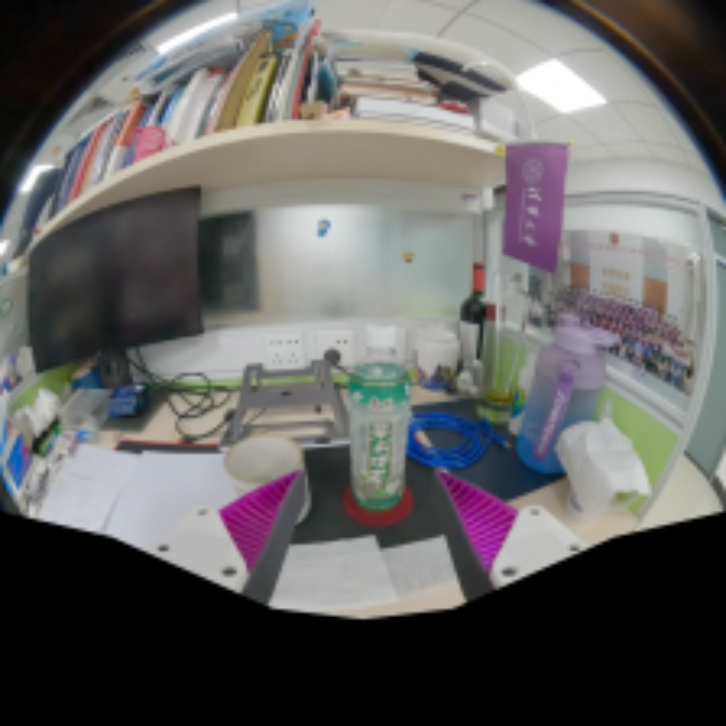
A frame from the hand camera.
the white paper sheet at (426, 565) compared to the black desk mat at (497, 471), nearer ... The white paper sheet.
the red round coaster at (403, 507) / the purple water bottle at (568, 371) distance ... 26cm.
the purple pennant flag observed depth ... 28cm.
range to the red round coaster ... 31cm.
